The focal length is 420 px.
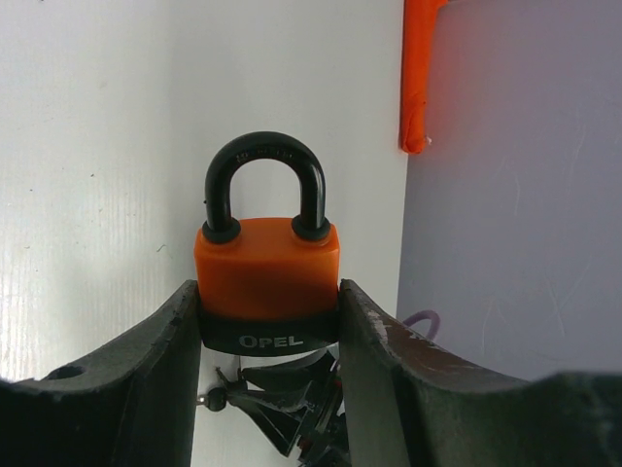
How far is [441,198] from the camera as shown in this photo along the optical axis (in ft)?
2.64

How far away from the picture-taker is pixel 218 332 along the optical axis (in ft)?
0.41

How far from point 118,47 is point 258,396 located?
1.008ft

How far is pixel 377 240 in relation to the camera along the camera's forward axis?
677mm

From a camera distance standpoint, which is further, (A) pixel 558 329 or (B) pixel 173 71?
(A) pixel 558 329

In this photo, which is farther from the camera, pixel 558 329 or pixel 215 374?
pixel 558 329

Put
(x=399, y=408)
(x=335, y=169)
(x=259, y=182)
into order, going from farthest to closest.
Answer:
(x=335, y=169), (x=259, y=182), (x=399, y=408)

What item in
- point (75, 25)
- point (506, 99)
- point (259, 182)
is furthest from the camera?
point (506, 99)

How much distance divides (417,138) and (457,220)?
17.9 cm

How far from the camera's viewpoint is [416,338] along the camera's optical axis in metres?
0.10

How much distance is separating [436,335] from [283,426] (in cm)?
52.4

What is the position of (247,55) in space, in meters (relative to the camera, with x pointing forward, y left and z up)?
(0.396, 0.061, 0.169)

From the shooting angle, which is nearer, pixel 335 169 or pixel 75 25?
pixel 75 25

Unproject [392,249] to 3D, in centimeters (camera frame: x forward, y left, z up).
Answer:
(72.5, -13.6, -2.7)

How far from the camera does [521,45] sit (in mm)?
720

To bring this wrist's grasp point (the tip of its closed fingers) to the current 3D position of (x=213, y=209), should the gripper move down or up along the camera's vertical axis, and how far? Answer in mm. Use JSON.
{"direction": "up", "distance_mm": 26}

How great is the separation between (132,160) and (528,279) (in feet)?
2.21

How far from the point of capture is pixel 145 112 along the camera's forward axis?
31.0cm

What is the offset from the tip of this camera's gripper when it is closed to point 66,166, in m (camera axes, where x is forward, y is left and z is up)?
(0.116, 0.148, 0.063)

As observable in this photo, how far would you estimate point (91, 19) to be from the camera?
270 millimetres

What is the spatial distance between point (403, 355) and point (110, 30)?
0.992 feet

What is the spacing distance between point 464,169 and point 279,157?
0.74m

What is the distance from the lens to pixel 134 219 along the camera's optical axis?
0.31m

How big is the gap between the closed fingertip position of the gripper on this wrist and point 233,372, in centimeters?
30.5

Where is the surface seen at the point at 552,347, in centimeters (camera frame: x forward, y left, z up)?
(72.2, -39.8, -18.9)

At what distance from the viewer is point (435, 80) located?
0.80m

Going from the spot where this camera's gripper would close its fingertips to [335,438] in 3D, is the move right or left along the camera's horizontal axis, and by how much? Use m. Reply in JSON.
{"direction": "right", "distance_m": 0.033}
